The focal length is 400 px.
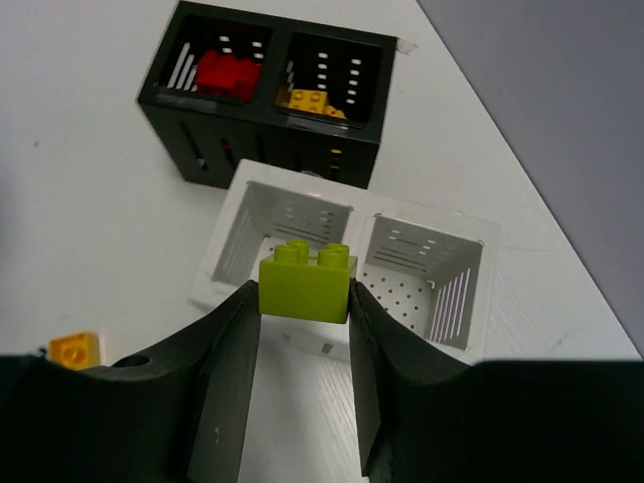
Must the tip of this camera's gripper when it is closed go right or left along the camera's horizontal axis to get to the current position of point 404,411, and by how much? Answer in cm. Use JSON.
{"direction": "right", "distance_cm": 1.7}

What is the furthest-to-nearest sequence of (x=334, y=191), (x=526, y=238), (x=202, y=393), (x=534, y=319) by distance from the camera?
(x=526, y=238) → (x=534, y=319) → (x=334, y=191) → (x=202, y=393)

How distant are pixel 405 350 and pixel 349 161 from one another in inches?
9.85

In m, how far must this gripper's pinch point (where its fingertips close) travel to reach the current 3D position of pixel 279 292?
0.015

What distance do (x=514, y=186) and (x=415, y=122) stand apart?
13.1 centimetres

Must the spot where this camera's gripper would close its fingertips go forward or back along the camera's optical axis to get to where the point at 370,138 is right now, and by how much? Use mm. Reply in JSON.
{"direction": "forward", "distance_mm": 141}

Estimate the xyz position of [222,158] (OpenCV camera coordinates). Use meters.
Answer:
(-0.089, -0.080, 0.353)

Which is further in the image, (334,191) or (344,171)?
(344,171)

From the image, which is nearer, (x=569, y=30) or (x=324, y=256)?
(x=324, y=256)

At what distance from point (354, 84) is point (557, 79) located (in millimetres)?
187

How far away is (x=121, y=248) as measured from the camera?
0.391 m

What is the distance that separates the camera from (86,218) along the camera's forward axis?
40.0 centimetres

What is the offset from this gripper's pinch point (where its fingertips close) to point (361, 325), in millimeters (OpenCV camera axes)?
(17, 4, -43)

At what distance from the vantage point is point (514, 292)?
390 millimetres

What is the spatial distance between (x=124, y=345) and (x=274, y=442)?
162mm

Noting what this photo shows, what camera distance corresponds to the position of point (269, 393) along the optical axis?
1.153ft

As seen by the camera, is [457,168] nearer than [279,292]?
No

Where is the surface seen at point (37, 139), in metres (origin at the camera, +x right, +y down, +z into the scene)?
(-0.313, -0.119, 0.428)

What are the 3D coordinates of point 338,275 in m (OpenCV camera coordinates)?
(0.005, 0.009, 0.133)

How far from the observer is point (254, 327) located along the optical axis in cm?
13.0

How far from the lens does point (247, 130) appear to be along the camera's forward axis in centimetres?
30.4

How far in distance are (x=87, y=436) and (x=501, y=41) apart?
0.483 m

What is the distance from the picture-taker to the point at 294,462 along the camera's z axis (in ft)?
1.096

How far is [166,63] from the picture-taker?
30.9 centimetres

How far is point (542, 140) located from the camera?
39.9 centimetres

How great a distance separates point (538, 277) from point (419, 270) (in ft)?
0.467

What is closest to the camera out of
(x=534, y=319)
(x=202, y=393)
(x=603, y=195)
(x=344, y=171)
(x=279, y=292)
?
(x=202, y=393)
